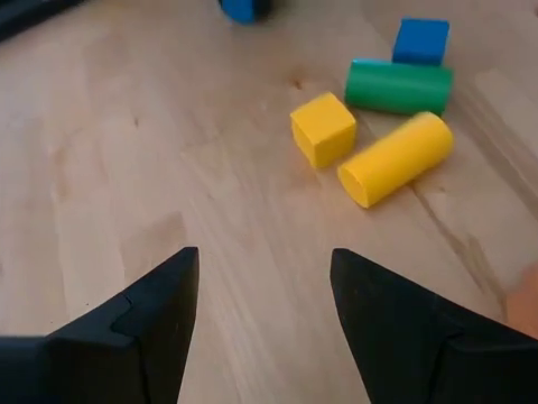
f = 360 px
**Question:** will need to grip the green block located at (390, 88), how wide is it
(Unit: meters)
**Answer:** around 0.029 meters

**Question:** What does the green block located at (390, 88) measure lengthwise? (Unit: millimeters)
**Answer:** around 59 millimeters

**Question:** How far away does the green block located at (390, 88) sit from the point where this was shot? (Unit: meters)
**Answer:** around 0.223 meters

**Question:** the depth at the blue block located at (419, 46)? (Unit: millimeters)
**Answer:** around 224 millimeters

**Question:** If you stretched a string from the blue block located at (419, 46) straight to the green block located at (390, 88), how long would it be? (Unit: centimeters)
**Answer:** around 3.2 centimeters

